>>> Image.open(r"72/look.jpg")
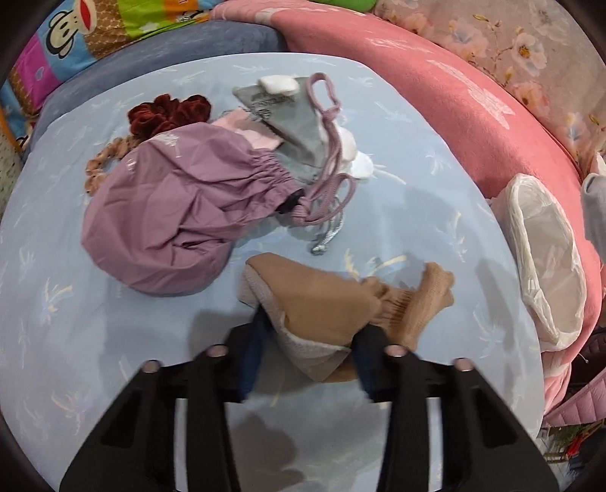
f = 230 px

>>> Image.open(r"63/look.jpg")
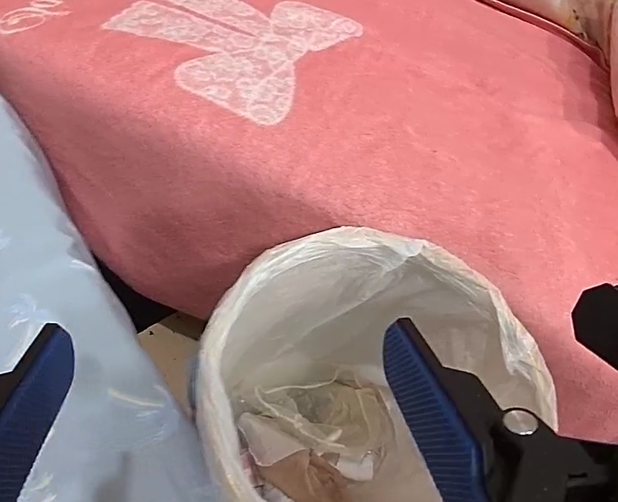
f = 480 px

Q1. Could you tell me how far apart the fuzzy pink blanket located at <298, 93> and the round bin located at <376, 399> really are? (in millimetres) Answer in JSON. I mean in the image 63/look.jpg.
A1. {"value_mm": 308}

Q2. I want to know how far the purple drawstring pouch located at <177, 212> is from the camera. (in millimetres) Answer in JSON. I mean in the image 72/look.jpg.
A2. {"value_mm": 116}

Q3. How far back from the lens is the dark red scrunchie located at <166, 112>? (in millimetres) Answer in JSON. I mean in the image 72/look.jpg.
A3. {"value_mm": 160}

